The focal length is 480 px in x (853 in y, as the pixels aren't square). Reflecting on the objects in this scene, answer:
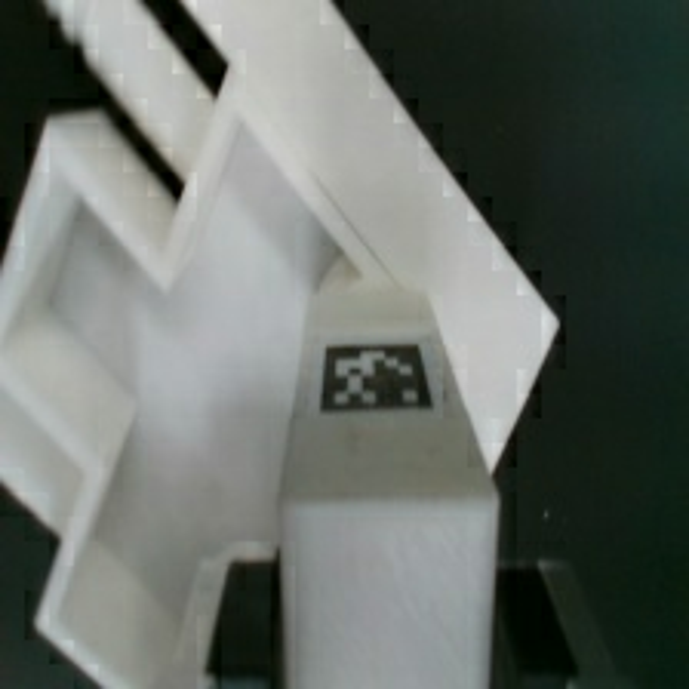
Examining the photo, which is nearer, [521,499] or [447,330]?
[447,330]

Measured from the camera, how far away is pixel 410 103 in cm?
14.7

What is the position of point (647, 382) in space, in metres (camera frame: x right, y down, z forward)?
(0.102, 0.008, 0.166)

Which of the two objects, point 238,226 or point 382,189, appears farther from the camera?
point 238,226

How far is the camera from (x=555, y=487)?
17.1cm

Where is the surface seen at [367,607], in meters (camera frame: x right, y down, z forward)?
(0.002, 0.020, 0.063)

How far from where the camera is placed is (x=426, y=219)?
0.123 metres

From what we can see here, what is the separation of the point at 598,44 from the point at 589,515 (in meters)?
0.090

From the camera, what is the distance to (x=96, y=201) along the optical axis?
0.119 meters

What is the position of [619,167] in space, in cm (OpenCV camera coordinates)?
(8.5, -3.0, 15.4)

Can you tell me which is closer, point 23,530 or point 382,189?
point 382,189

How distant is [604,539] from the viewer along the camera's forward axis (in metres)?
0.175

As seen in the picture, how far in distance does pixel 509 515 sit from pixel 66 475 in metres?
0.143

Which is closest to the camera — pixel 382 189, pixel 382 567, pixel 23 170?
pixel 382 567

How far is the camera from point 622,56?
148 mm

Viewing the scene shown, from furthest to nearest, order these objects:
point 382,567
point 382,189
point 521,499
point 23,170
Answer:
point 521,499, point 23,170, point 382,189, point 382,567

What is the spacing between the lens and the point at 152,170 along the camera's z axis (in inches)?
5.76

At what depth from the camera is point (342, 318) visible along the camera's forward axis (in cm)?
10.1

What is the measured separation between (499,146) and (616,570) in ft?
0.326

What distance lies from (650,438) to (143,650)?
0.173 m

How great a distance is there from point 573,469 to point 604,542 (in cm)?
2.1

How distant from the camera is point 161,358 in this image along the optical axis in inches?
5.98

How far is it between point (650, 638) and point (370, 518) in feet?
0.564
